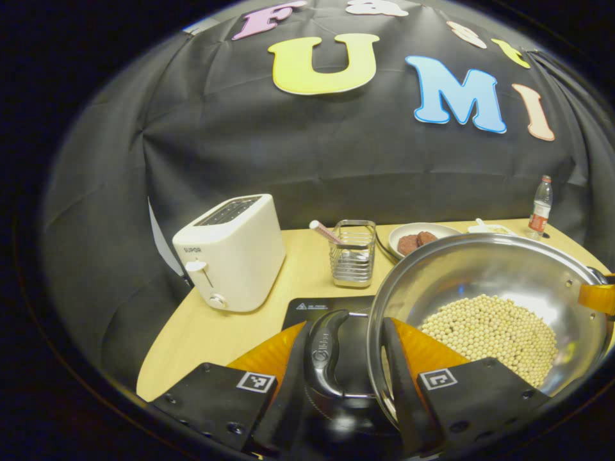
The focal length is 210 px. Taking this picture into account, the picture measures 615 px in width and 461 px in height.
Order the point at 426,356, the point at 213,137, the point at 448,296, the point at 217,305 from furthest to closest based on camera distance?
the point at 213,137
the point at 217,305
the point at 448,296
the point at 426,356

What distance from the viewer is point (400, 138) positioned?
0.501 meters

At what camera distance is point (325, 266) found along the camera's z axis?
18.53 inches

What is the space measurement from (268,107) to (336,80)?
0.713 ft

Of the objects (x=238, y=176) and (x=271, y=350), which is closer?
(x=271, y=350)

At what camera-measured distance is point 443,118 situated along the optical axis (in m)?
0.445

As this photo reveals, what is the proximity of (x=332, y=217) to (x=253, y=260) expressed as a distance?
0.363 m

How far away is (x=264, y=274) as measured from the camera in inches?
14.96

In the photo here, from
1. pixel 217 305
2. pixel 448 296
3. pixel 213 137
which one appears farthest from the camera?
pixel 213 137

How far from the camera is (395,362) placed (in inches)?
2.93

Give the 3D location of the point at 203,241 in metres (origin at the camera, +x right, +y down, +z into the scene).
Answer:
(-0.153, 0.017, 0.272)

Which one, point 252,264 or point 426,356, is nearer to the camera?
point 426,356

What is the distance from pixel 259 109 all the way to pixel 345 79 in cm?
27.4

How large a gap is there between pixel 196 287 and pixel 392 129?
65.6 cm

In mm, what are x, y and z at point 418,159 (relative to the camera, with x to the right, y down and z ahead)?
(324, -251, 518)

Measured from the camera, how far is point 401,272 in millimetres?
171

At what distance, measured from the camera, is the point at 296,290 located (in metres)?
0.403

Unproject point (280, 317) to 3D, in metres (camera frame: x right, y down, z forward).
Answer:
(-0.054, 0.173, 0.332)

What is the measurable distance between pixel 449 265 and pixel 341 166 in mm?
459

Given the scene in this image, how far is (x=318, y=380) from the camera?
0.269ft

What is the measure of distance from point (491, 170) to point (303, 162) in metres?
0.648

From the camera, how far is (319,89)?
0.461 m

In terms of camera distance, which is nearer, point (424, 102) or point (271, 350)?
point (271, 350)
